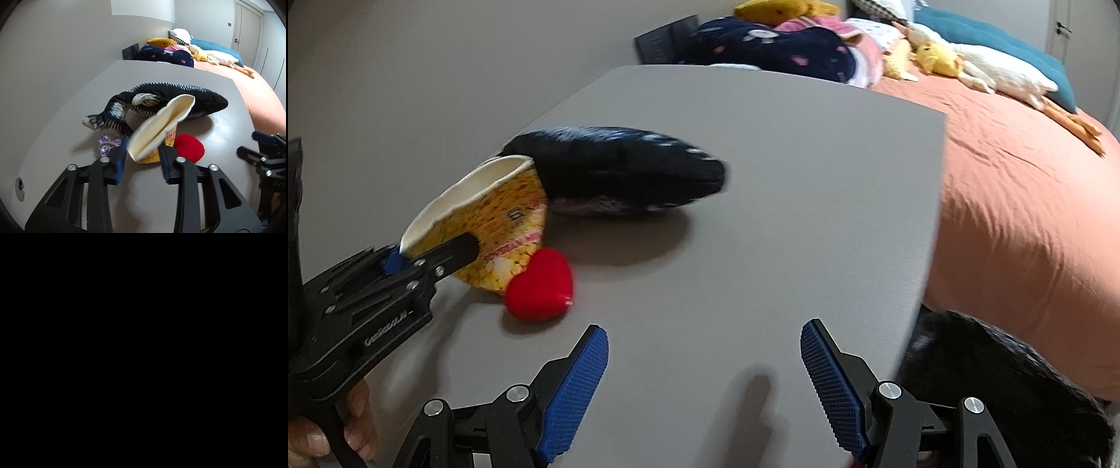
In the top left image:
### How much distance separates the camera from the squashed yellow paper popcorn cup located at (x=157, y=123), in inches?
Somewhere near 4.2 inches.

### Which is the far one, the spot at pixel (x=208, y=58) or the spot at pixel (x=134, y=164)?
The farther one is the spot at pixel (x=208, y=58).

### The spot at pixel (x=86, y=118) or the spot at pixel (x=157, y=35): which one is farther away from the camera?
It would be the spot at pixel (x=157, y=35).

### The spot at pixel (x=130, y=176) nearer to the lens than the spot at pixel (x=60, y=120)? Reply YES or NO.
YES.

### Between the spot at pixel (x=86, y=118) and the squashed yellow paper popcorn cup located at (x=157, y=123), what's the distance, in inches?
Roughly 3.9 inches in a straight line.

### Tell me how far into the scene the spot at pixel (x=171, y=65) sits, measured from the camera. In inches, please.
Depth: 14.4 inches.

### Let me check the distance from the spot at pixel (x=208, y=58) to the spot at pixel (x=157, y=35). In inches, please.
The distance is about 30.6 inches.

